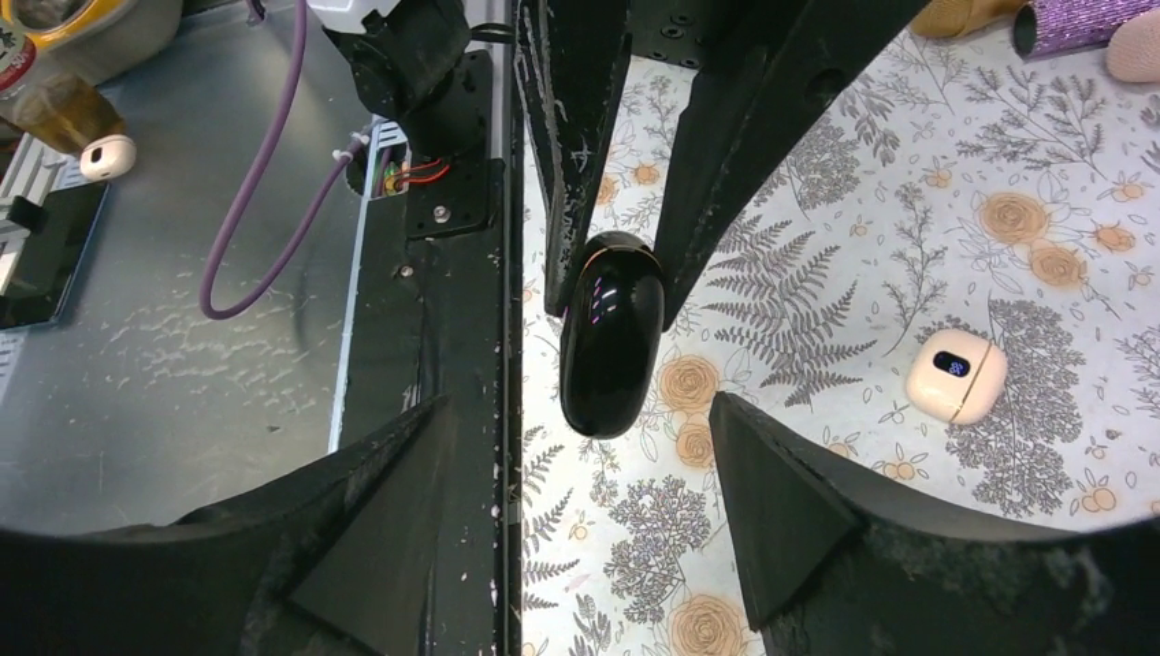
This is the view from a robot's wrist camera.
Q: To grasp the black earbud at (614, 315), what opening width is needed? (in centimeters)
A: 2.4 centimeters
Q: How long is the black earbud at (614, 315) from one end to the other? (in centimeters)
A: 5.3 centimeters
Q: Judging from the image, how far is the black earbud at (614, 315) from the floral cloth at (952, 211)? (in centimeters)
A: 35.7 centimeters
